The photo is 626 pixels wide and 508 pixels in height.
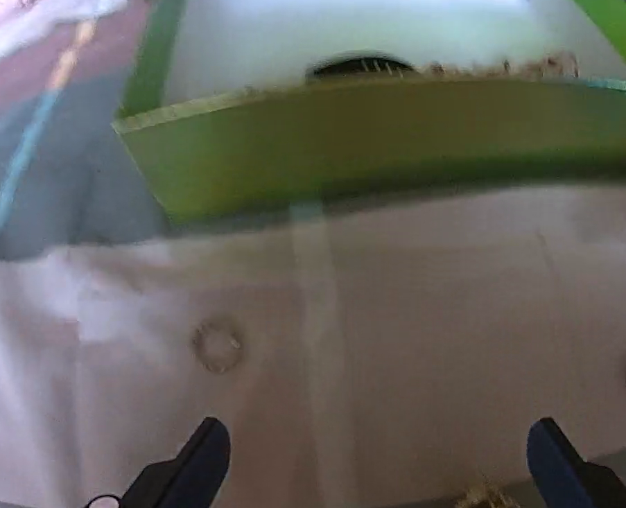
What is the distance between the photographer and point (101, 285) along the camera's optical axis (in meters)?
0.189

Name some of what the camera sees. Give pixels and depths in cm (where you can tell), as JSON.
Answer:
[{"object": "green box", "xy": [391, 137], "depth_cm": 16.7}, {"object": "small beaded ring", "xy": [218, 344]}]

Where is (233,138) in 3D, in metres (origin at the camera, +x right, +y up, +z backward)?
(-0.030, 0.044, -0.156)

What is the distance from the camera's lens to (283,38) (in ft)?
0.876

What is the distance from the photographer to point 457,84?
14.1cm

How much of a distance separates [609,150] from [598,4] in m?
0.127

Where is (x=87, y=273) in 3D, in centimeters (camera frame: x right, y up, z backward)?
(-11.4, -0.6, -19.2)

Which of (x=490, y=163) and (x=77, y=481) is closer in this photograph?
(x=77, y=481)

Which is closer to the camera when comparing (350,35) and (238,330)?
(238,330)

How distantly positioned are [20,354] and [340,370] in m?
0.163

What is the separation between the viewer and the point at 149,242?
0.651 ft

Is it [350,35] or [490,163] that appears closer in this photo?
[490,163]

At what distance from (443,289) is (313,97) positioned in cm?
9.5

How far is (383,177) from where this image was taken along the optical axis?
0.627 feet

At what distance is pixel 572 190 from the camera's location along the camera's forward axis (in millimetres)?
193

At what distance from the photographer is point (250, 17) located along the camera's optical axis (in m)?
0.285

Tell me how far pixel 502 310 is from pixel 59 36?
439mm

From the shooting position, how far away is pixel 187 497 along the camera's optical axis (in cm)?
8.1
